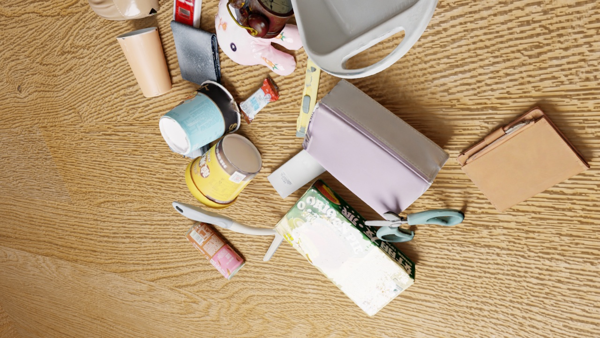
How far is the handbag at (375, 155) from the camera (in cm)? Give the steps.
Opposite edges: (314, 109), (425, 192)
Real size parallel to the image plane ≈ 21.5 cm
Size in the image = sqrt((425 - 314)^2 + (192 - 109)^2) = 139 px
Focal length ≈ 430 px
Depth = focal length * real size / size in the image = 430 * 21.5 / 139 = 66.5 cm
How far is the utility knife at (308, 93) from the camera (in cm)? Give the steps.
Opposite edges: (314, 63), (301, 137)
Real size parallel to the image plane ≈ 12.8 cm
Size in the image = sqrt((314 - 301)^2 + (137 - 63)^2) = 75 px
Depth = focal length * real size / size in the image = 430 * 12.8 / 75 = 73.4 cm
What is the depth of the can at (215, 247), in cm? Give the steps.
Opposite edges: (192, 226), (237, 272)
Real size parallel to the image plane ≈ 15.1 cm
Size in the image = sqrt((237 - 192)^2 + (272 - 226)^2) = 64 px
Depth = focal length * real size / size in the image = 430 * 15.1 / 64 = 101.5 cm
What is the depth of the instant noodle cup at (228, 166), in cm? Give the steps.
Opposite edges: (195, 198), (251, 142)
Real size parallel to the image plane ≈ 15.4 cm
Size in the image = sqrt((251 - 195)^2 + (198 - 142)^2) = 79 px
Depth = focal length * real size / size in the image = 430 * 15.4 / 79 = 83.8 cm
